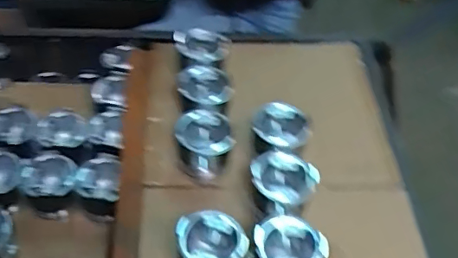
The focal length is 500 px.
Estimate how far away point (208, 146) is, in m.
0.88
